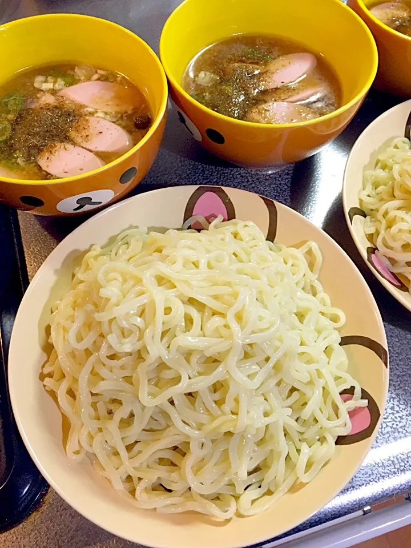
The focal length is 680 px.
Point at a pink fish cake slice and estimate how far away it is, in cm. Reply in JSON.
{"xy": [103, 96], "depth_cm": 47.7}
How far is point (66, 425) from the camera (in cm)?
40.0
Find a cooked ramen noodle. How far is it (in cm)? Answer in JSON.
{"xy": [201, 368], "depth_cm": 39.0}
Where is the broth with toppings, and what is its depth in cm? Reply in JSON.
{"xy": [263, 80], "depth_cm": 49.1}
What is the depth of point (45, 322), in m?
0.422
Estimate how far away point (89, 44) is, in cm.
47.6
